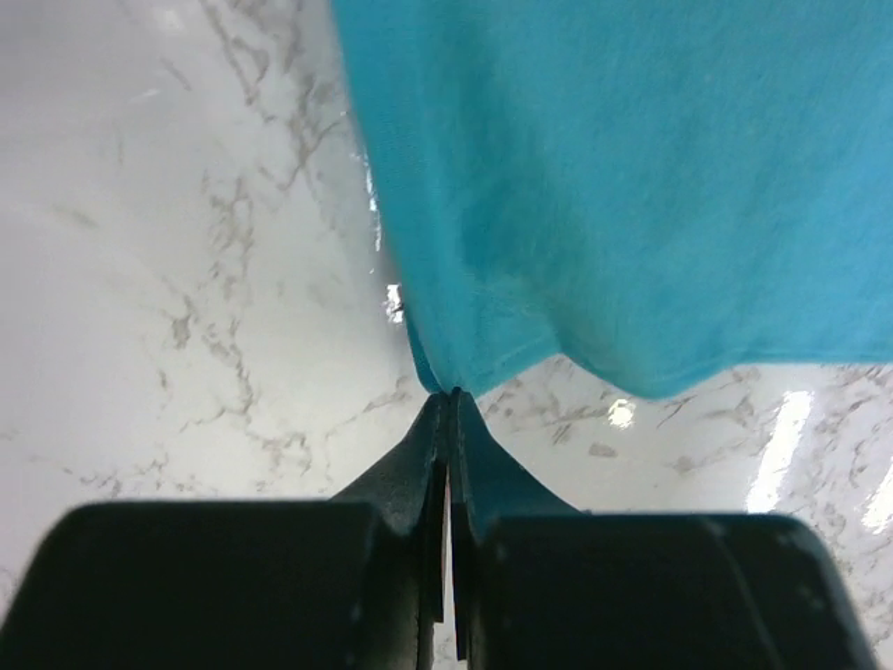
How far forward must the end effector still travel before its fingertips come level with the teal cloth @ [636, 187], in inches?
~1.4 inches

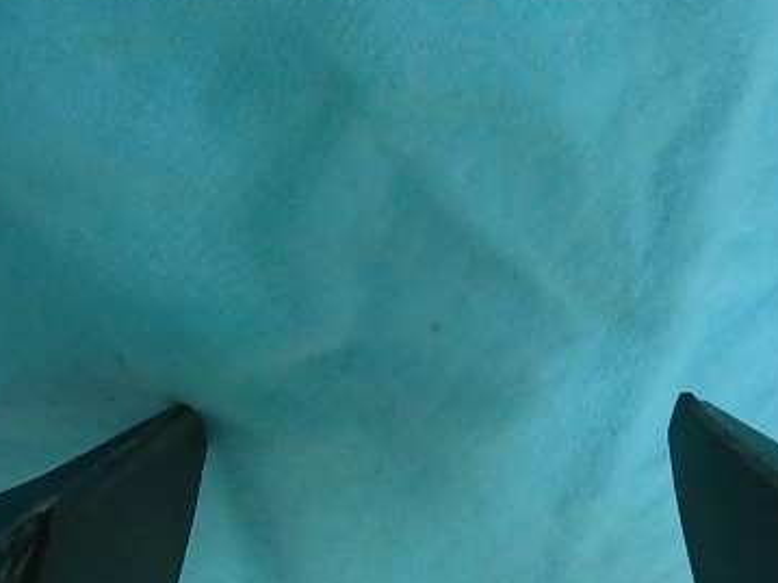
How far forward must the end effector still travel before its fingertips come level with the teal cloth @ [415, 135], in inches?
~1.1 inches

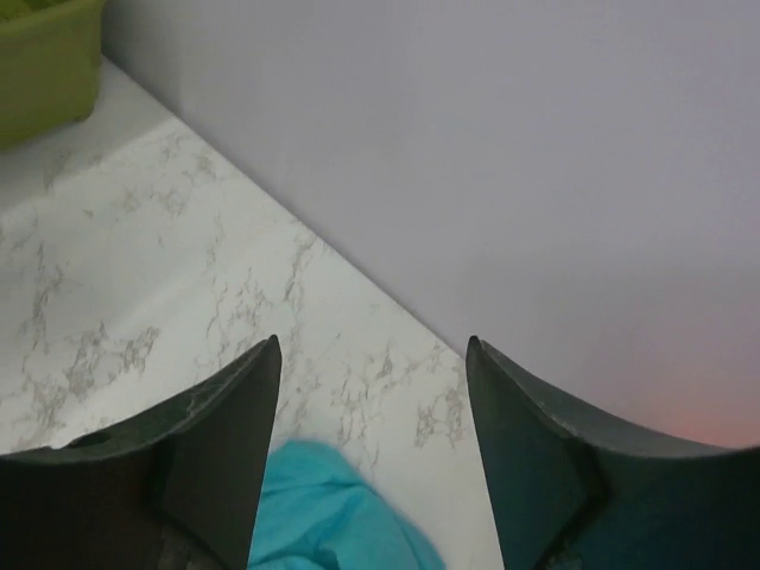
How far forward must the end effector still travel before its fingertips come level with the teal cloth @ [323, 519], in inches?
~1.3 inches

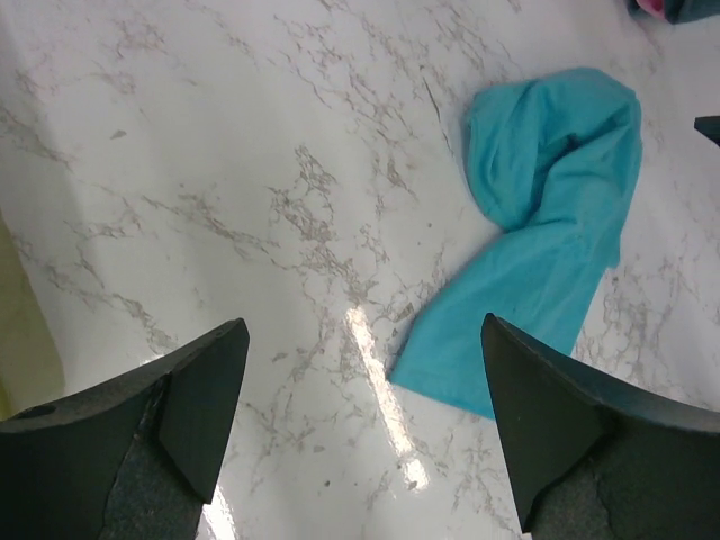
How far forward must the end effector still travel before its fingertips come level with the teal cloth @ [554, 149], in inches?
~12.8 inches

